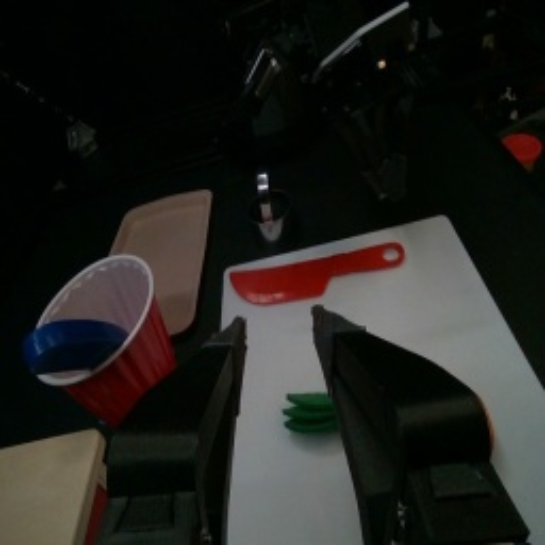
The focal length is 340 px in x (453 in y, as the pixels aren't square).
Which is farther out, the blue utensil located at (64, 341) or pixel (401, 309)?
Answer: pixel (401, 309)
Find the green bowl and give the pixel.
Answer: I don't see the green bowl anywhere in the frame.
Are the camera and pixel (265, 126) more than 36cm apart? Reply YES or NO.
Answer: YES
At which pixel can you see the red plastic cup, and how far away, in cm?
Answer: (147, 369), 30.5cm
